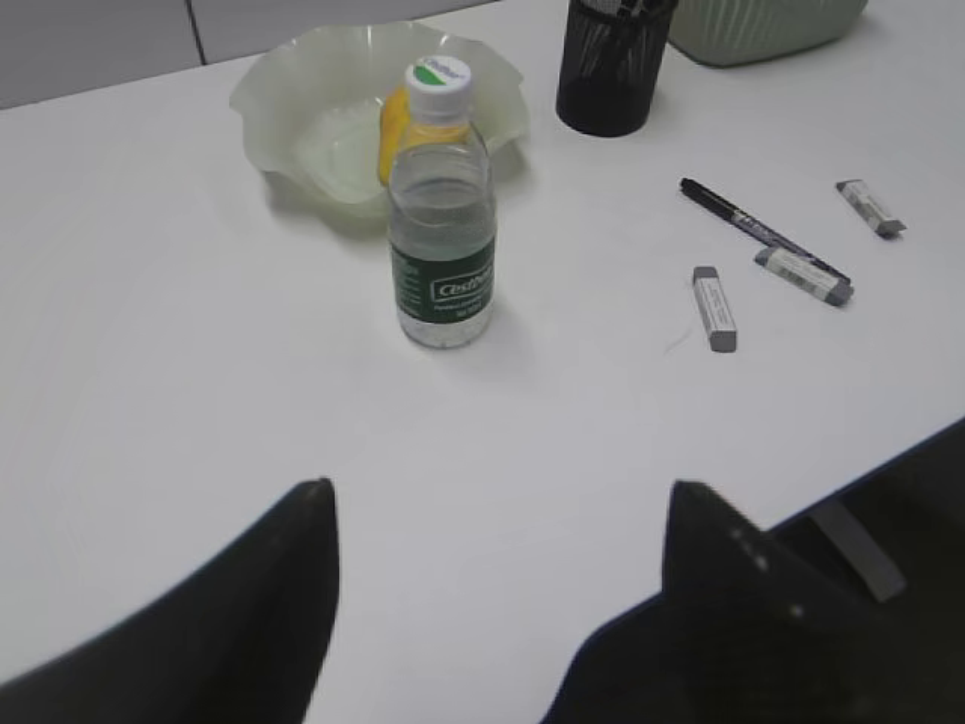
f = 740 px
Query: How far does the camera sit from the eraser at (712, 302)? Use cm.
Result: 48.0 centimetres
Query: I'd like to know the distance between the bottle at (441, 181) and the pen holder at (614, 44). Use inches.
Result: 10.0 inches
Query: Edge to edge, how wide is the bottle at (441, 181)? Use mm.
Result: 53 millimetres
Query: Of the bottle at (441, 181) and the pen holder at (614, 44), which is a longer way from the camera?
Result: the pen holder
